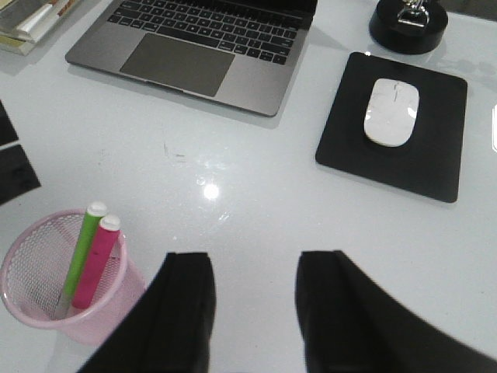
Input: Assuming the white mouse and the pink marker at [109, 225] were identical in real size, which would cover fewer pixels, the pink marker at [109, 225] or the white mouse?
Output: The white mouse
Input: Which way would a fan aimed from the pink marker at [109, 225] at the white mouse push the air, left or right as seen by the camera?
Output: Right
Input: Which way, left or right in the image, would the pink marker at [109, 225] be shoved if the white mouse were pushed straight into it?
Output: Left
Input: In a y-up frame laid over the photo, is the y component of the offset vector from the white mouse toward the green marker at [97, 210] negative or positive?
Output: Negative
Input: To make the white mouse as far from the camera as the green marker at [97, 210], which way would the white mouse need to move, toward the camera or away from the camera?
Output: Toward the camera
